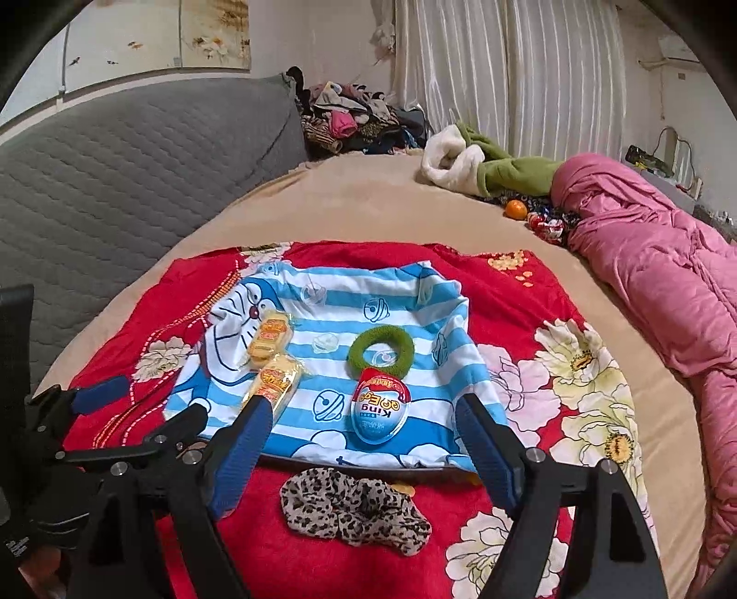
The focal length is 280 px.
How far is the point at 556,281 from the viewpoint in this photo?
0.396 metres

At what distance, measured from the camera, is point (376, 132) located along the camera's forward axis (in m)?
1.471

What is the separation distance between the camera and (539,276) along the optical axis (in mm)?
414

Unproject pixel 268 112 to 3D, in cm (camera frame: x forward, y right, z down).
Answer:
(106.9, -48.9, -105.0)

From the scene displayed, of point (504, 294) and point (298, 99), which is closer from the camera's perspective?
point (504, 294)

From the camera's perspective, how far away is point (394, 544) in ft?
0.554

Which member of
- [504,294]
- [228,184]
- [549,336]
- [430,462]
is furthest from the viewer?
[228,184]

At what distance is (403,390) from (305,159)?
5.277 feet

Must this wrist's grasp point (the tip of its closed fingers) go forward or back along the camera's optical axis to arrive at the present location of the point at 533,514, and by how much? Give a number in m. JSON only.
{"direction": "back", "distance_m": 0.080}

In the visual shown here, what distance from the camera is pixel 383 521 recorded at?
16.9 centimetres

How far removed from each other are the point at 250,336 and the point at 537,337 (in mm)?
391

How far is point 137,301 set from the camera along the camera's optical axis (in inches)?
18.43

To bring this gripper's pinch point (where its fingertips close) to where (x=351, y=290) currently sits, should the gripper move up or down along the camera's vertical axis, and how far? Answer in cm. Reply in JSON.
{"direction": "up", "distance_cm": 7.8}

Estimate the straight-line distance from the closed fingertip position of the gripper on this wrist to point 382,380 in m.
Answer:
0.128

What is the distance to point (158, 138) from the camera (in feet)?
1.840

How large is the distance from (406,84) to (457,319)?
95.92 inches

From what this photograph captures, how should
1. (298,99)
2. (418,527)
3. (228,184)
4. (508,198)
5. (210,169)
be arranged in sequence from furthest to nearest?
(298,99)
(228,184)
(210,169)
(508,198)
(418,527)

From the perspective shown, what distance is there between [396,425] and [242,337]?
238 millimetres

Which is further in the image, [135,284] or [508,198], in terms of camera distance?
[508,198]

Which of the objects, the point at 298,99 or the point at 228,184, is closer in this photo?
the point at 228,184

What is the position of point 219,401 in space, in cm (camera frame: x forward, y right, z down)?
(28.7, -16.9, 9.1)

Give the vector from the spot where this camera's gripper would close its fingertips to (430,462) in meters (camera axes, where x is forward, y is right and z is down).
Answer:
(0.079, 0.051, 0.078)

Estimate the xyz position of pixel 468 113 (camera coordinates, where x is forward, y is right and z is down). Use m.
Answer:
(1.732, 0.834, -1.700)

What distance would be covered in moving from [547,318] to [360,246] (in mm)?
315

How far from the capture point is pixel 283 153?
122.7 cm

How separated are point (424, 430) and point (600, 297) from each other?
1.463 ft

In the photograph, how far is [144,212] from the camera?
0.581 metres
